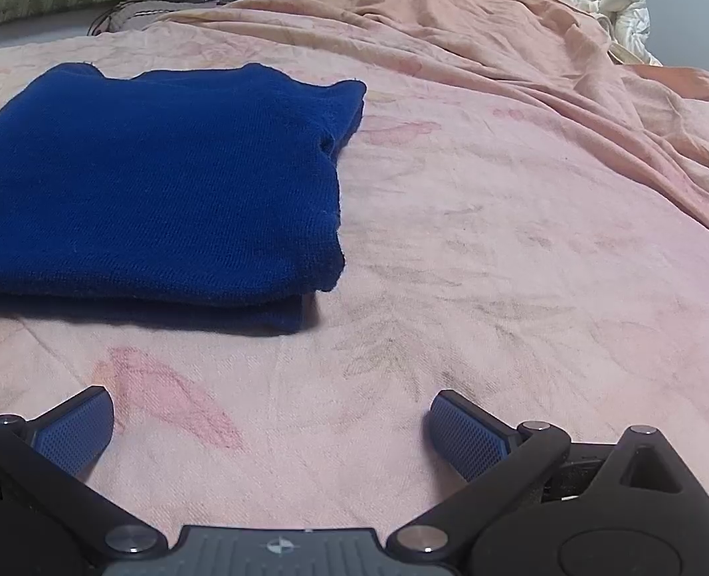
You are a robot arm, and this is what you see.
1. Tell me by how much pixel x=220, y=313 is farther from the camera than pixel x=226, y=451. Report lengths in millimeters.
42 mm
2. How far off is pixel x=495, y=360 from whoever took this picture in millimeters?
177 mm
3. I'd like the distance from the camera to pixel x=589, y=429. Report lengths in millimeters.
155 mm
4. Compute the depth of pixel x=647, y=351 in camera coordinates. Report lengths in millimeters.
189 mm
5. How far apart are pixel x=647, y=351 and pixel x=220, y=313 in real space, point to point in millimeters?
181 mm
6. Judging by depth only, is pixel x=77, y=321 nearer to the viewer than pixel x=232, y=51?
yes
7. Distance, pixel x=232, y=51 to pixel x=589, y=429 in millimeters?
513 mm
